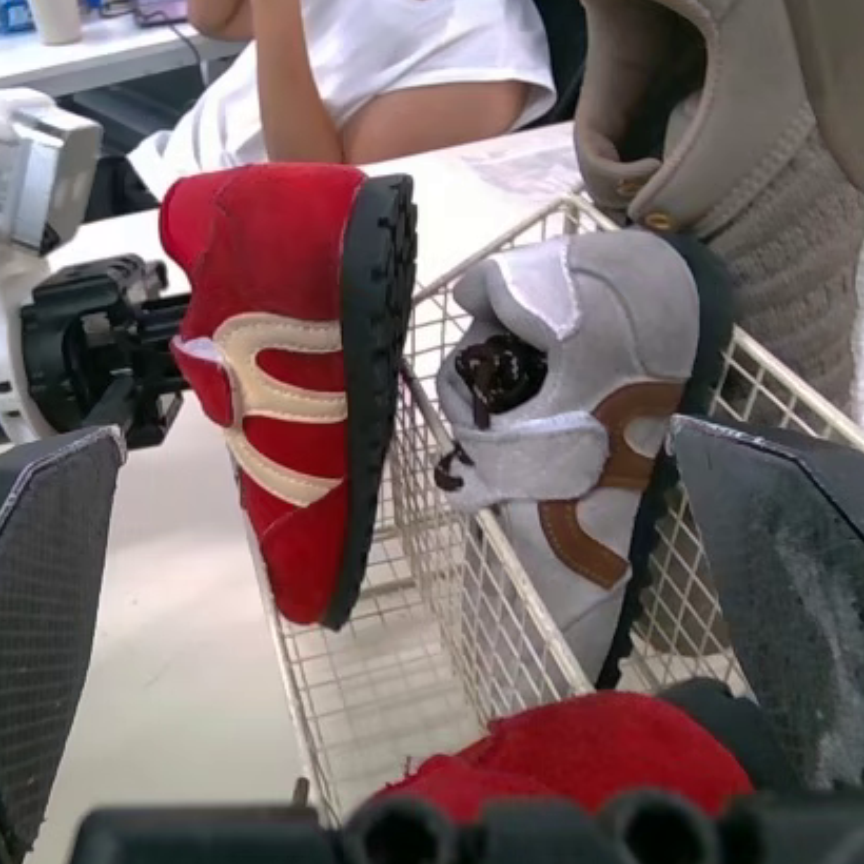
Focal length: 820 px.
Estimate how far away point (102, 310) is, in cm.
26.8
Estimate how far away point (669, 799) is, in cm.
4.8
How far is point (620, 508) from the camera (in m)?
0.232
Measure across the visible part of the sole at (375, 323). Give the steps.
Real size ≈ 11.8 cm
Edges: (361, 584), (383, 178)
Size in pixels = √((383 − 361)² + (584 − 178)²) = 407 px
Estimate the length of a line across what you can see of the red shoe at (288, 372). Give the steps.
Real size ≈ 13.4 cm
Edges: (288, 165), (288, 618)
Size in pixels = 618 − 165 = 453 px
